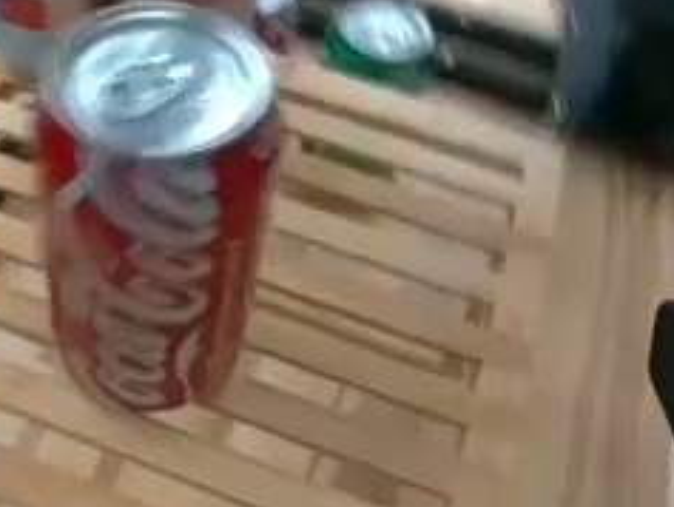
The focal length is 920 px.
* **the spot at pixel (206,44) or the spot at pixel (35,377) farther away:** spot at pixel (35,377)
* **the spot at pixel (399,317) or the spot at pixel (160,314) farther away:** spot at pixel (399,317)
* **the spot at pixel (334,138) or the spot at pixel (228,328) farther away:** spot at pixel (334,138)
* **distance between the spot at pixel (35,377) and the spot at pixel (112,283) (cm):** 7.6
* **measured depth of the spot at pixel (112,283) (cm):** 24.2
* **range the spot at pixel (334,138) to the spot at pixel (399,317) (cm):** 9.3
* **direct distance the spot at pixel (160,314)–the spot at pixel (228,328) (cm):** 3.0
